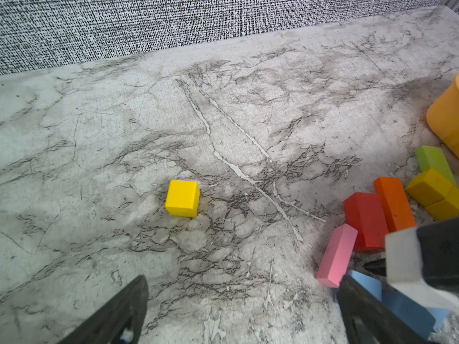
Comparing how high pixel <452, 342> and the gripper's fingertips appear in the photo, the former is lower.
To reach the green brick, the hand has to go right.
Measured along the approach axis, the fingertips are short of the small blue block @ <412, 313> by 39 mm.
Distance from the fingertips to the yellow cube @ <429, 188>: 272 mm.
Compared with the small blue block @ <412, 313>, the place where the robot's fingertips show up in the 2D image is higher.
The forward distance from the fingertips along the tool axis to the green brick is 188 mm.
